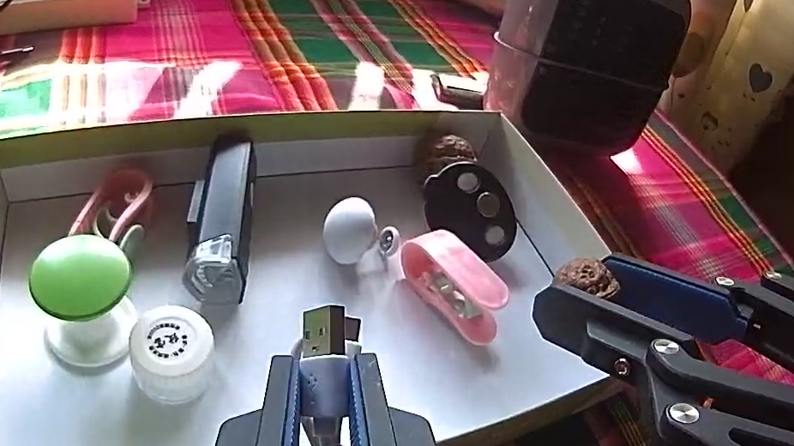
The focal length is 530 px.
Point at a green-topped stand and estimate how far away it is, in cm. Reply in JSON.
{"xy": [80, 284], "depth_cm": 15.0}
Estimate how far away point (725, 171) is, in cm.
76.8
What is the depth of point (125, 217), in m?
0.187
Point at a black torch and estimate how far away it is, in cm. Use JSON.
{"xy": [223, 219], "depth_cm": 18.5}
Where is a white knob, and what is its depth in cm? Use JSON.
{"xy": [348, 229], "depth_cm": 20.3}
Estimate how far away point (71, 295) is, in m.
0.147
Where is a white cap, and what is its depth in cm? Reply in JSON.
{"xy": [171, 352], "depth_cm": 15.5}
